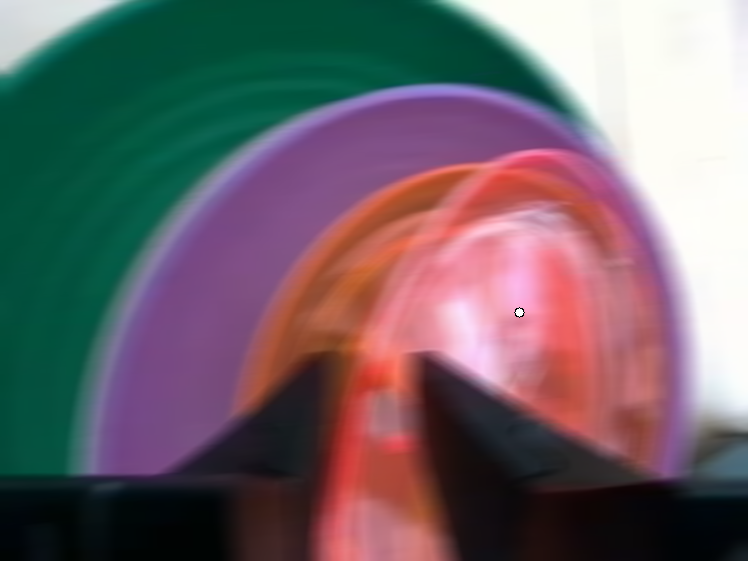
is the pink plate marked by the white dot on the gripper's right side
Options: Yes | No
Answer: Yes
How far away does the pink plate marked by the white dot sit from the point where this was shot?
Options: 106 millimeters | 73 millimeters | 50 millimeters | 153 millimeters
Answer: 153 millimeters
